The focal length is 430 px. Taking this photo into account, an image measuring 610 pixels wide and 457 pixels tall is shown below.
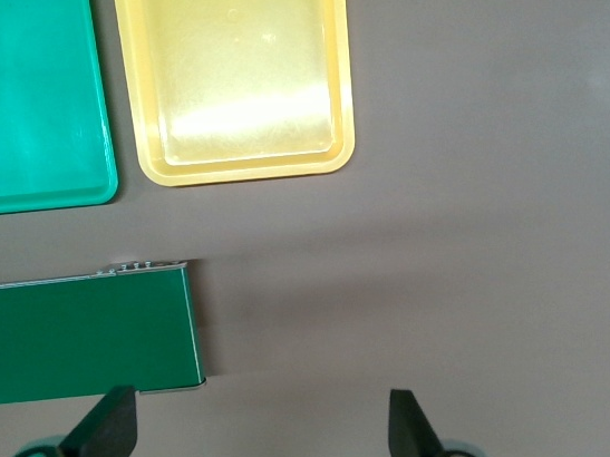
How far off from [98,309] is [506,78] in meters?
0.574

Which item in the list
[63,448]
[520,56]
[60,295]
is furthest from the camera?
[520,56]

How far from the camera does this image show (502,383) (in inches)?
23.72

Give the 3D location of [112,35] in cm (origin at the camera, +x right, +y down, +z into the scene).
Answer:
(-23.6, -23.7, 52.7)

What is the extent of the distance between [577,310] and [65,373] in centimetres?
67.5

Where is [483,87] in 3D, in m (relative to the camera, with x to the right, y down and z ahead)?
(0.221, -0.175, 0.543)

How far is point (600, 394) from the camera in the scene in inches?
23.89

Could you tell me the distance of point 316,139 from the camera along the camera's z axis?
0.550 m

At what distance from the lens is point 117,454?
5.15 inches

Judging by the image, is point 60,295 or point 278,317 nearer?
point 60,295

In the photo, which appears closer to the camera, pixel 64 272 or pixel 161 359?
pixel 161 359

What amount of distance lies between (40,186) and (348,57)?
42.3cm

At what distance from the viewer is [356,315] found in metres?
0.585

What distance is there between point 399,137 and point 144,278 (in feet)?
1.175

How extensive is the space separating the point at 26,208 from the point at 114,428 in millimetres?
509

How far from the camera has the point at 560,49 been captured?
538 millimetres

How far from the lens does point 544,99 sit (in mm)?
547

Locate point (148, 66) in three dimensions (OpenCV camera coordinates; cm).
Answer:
(-19.2, -19.9, 52.9)

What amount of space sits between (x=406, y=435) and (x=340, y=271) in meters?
0.454

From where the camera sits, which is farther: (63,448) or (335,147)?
(335,147)

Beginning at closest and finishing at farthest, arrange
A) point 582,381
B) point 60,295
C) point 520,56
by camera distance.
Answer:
1. point 60,295
2. point 520,56
3. point 582,381

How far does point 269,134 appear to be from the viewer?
549 millimetres

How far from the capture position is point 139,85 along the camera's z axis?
513 mm
